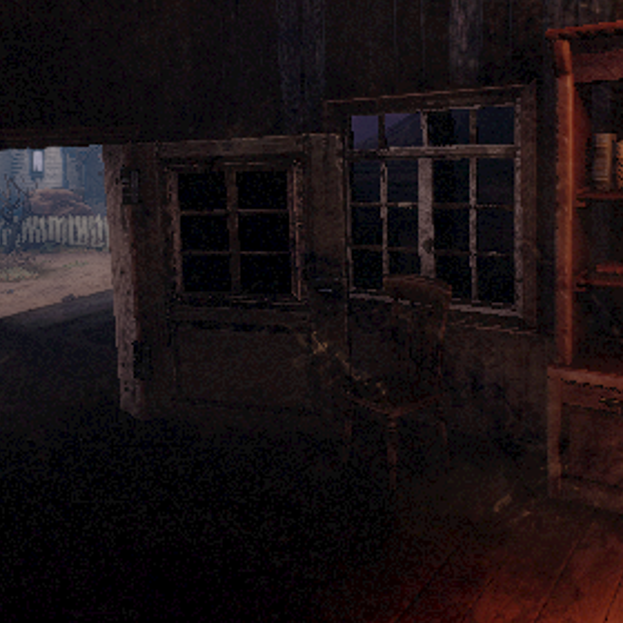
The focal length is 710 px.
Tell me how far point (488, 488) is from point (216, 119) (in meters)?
3.59

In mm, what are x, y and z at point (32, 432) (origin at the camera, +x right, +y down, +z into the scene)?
(-2181, 913, 5428)

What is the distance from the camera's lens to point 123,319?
556cm

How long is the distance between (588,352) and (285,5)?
3.33 metres

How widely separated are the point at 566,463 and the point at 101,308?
258 inches

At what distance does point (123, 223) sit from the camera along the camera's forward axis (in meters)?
5.33

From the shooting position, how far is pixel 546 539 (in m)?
4.14

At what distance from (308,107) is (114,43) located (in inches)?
62.4

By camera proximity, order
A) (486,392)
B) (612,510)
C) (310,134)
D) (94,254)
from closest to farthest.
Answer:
(612,510) → (310,134) → (486,392) → (94,254)

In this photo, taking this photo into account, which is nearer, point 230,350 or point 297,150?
point 297,150

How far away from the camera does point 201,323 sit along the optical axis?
5.36 metres

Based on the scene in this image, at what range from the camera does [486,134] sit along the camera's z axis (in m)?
59.5

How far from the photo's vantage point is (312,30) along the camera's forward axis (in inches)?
211

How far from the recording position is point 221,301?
5.25 metres

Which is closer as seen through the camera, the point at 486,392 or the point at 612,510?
the point at 612,510

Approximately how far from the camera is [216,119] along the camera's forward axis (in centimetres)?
604

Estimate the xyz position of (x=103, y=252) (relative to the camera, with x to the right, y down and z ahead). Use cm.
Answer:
(-618, -180, 2022)

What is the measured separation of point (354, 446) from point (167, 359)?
153 cm

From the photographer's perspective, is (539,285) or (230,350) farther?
(230,350)

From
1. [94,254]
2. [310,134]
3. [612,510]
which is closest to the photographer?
[612,510]

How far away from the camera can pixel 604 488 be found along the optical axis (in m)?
4.44

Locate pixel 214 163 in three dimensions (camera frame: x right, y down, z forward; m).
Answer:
(-0.72, -1.09, 4.99)

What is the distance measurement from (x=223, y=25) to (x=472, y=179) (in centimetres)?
250
